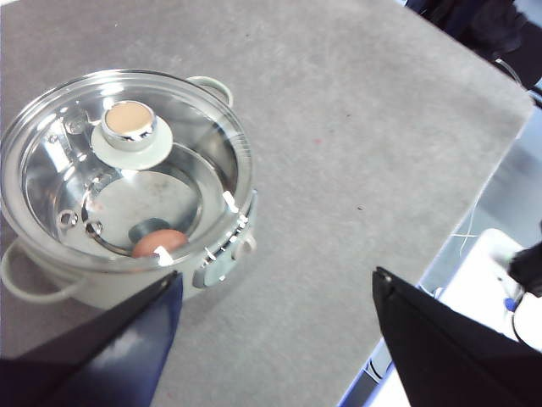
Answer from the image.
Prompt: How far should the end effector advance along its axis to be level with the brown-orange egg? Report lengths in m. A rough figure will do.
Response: roughly 0.24 m

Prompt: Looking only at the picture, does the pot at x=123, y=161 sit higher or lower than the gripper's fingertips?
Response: higher

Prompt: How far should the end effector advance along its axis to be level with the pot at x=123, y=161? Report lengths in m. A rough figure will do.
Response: roughly 0.22 m

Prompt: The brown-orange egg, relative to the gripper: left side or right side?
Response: left

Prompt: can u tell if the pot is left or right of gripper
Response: left

